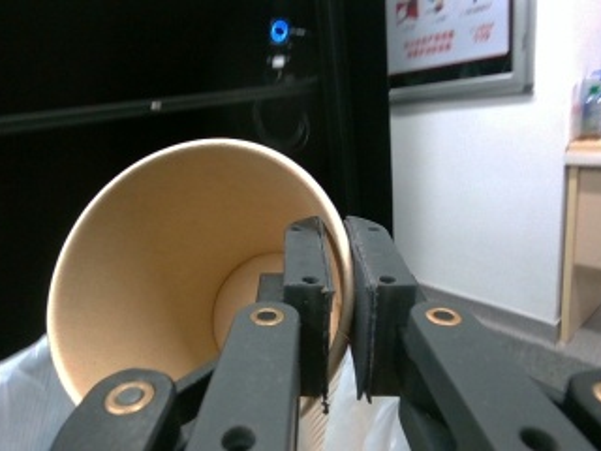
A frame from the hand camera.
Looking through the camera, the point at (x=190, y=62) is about 1.326 m away.
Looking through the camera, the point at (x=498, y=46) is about 1.350 m away.
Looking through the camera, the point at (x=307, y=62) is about 1.568 m away.
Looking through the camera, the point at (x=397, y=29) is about 1.616 m away.
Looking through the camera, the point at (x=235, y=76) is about 1.431 m away.
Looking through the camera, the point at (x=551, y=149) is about 1.347 m away.
